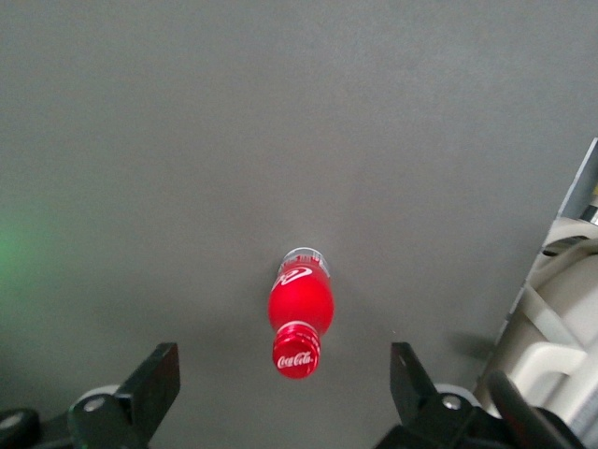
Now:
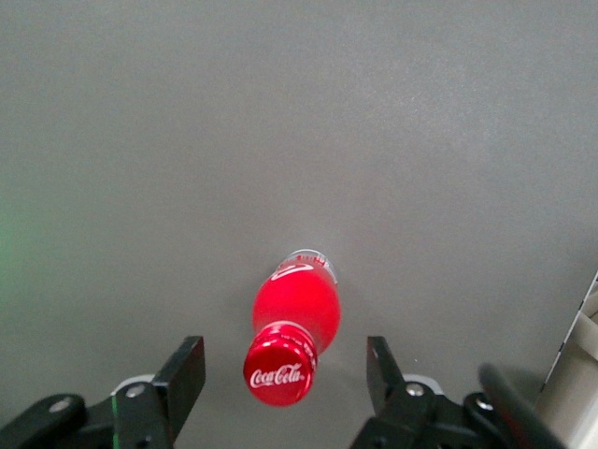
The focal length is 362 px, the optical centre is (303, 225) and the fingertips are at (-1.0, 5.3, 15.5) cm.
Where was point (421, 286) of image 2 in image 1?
[398, 274]
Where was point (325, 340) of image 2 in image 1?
[324, 327]
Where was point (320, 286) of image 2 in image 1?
[319, 288]
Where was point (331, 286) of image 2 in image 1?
[326, 284]
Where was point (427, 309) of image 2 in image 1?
[403, 292]
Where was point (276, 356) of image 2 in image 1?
[294, 347]
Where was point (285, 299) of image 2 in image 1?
[295, 304]
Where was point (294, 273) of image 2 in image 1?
[299, 279]
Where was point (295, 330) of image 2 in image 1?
[305, 328]
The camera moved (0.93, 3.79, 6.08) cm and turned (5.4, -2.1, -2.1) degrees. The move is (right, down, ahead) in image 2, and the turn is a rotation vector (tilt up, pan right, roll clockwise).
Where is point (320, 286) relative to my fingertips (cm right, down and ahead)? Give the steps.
Match in image 1: (319, 288)
Lens distortion: small
With the camera's turn undone = (319, 288) rotated by (-5.4, 2.1, 2.1) degrees = (330, 325)
Shift in y = 325 − 286 = 39 px
Pixels from centre = 325 − 225 = 100 px
Depth = (focal length × move down − pixels from centre × move ahead) ÷ shift = (362 × 3.79 − 100 × 6.08) ÷ 39 = (1371.98 − 608) ÷ 39 = 763.98 ÷ 39 = 19.6 cm
Right of the camera = (x − centre x) × depth ÷ focal length = (320 − 303) × 19.6 ÷ 362 = 0.9 cm
Down from the camera = (y − centre y) × depth ÷ focal length = (286 − 225) × 19.6 ÷ 362 = 3.3 cm
From the fingertips = (right, down, depth) − fingertips = (0.9, 3.3, 19.6) − (-1.0, 5.3, 15.5) = (1.9, -2.0, 4.1) cm
Is that point where the fingertips would close? no
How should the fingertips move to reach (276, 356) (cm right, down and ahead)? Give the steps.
Match in image 1: (294, 347)
Lens distortion: small
With the camera's turn undone = (294, 347) rotated by (-5.4, 2.1, 2.1) degrees = (302, 386)
Shift in y = 386 − 356 = 30 px
Pixels from centre = 386 − 225 = 161 px
Depth = (focal length × move down − pixels from centre × move ahead) ÷ shift = (362 × 3.79 − 161 × 6.08) ÷ 30 = (1371.98 − 978.88) ÷ 30 = 393.1 ÷ 30 = 13.1 cm
Right of the camera = (x − centre x) × depth ÷ focal length = (276 − 303) × 13.1 ÷ 362 = -1.0 cm
Down from the camera = (y − centre y) × depth ÷ focal length = (356 − 225) × 13.1 ÷ 362 = 4.7 cm
From the fingertips = (right, down, depth) − fingertips = (-1.0, 4.7, 13.1) − (-1.0, 5.3, 15.5) = (0.0, -0.6, -2.4) cm
Is that point where the fingertips would close? yes
